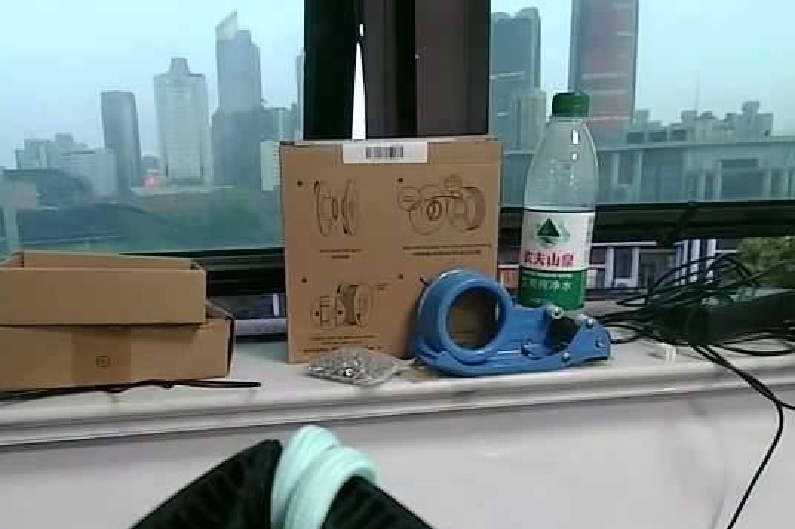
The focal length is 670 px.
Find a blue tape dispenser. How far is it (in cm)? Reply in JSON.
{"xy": [497, 323], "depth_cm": 40.8}
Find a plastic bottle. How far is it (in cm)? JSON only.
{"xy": [561, 208], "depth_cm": 41.7}
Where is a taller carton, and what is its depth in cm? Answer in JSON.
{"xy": [390, 246], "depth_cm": 41.1}
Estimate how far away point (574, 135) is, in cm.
41.9
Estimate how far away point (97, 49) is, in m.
0.599
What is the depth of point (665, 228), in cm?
59.3
